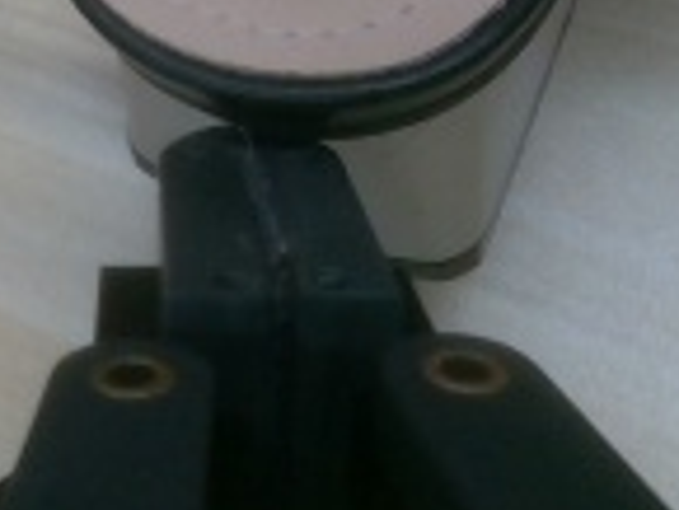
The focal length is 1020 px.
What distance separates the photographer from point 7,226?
15.9 centimetres

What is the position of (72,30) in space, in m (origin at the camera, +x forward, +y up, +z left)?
(0.166, 0.038, 0.045)

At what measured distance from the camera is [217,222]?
0.087m

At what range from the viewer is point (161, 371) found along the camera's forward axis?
0.073 metres

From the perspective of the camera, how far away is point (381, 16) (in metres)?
0.092

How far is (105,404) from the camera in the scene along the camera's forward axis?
69 mm

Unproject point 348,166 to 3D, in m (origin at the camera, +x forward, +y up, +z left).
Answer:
(0.102, 0.009, -0.001)

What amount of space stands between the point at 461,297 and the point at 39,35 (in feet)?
0.267

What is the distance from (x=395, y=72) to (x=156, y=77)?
0.022 m

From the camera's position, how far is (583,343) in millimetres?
153

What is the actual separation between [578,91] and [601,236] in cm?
2.2

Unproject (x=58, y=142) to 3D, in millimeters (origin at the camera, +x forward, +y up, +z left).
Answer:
(162, 18, 46)

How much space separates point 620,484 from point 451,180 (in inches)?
2.06

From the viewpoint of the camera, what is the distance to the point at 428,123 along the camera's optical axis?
9.8 cm

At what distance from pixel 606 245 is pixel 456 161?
0.173 ft

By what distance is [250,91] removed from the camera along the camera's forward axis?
0.299 ft

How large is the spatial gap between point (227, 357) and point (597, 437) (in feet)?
0.087

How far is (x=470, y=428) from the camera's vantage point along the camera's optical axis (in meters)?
0.071
